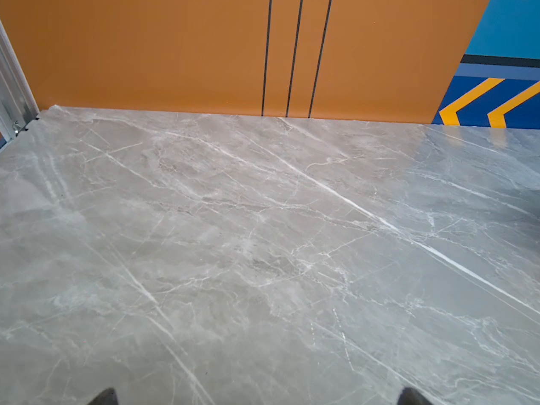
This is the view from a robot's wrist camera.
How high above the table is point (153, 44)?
It's 0.071 m up.

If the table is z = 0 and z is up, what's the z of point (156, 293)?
Its height is 0.000 m.

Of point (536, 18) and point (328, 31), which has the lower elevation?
It's point (328, 31).

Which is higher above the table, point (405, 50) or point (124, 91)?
Point (405, 50) is higher.

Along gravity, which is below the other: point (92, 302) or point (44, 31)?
It's point (92, 302).

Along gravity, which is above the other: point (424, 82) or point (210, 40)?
Point (210, 40) is higher.

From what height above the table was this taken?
The camera is at 0.174 m.

